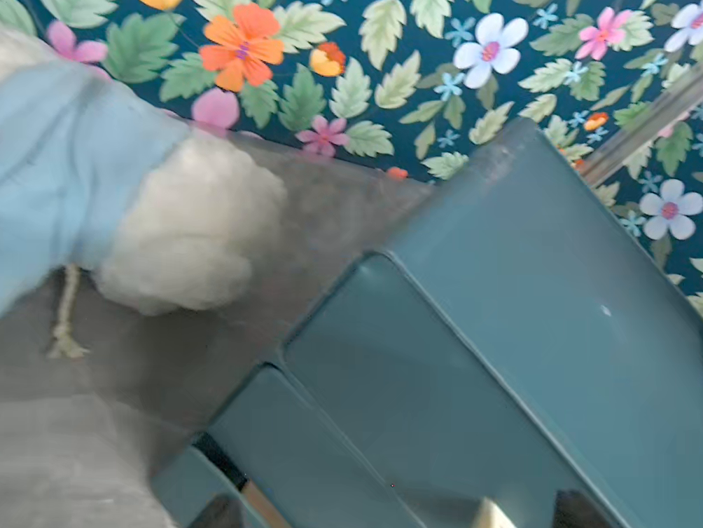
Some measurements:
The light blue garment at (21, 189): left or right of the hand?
Left.
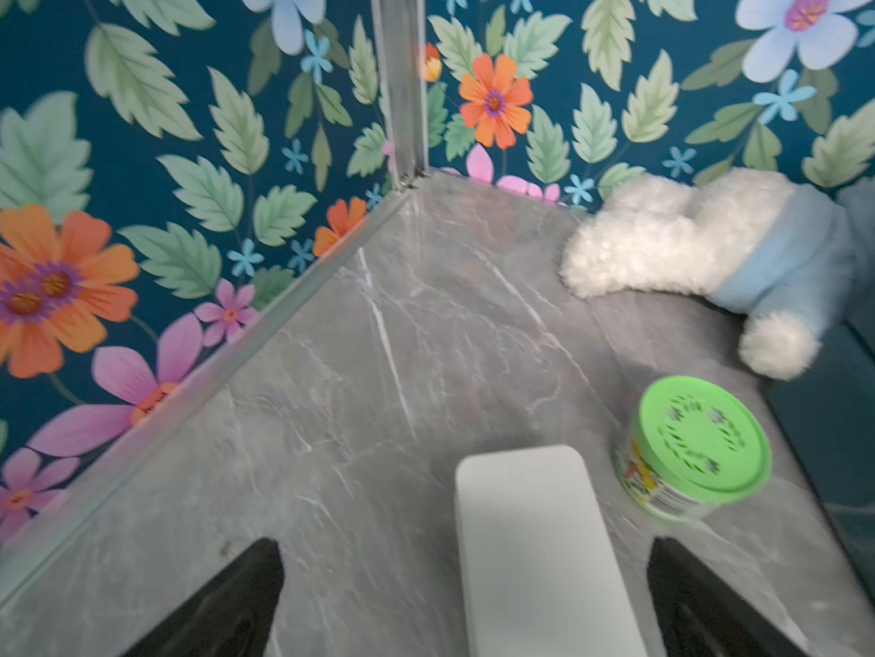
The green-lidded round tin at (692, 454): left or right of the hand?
Right.
